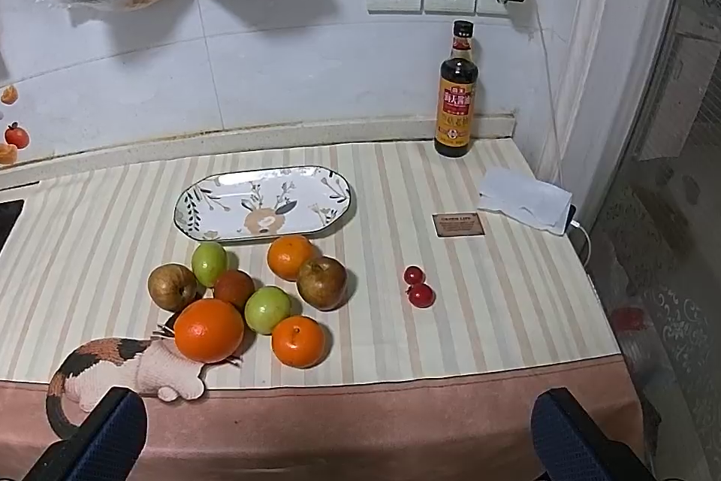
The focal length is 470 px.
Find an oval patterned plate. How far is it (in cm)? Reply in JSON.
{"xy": [263, 204], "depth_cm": 73.0}
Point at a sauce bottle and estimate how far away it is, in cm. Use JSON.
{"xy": [457, 93], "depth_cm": 70.9}
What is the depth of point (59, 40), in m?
0.630
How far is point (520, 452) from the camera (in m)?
0.510
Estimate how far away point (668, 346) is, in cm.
59.1
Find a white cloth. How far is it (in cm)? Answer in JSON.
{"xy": [526, 198], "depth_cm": 70.1}
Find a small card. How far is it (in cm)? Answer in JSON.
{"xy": [457, 225], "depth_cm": 69.4}
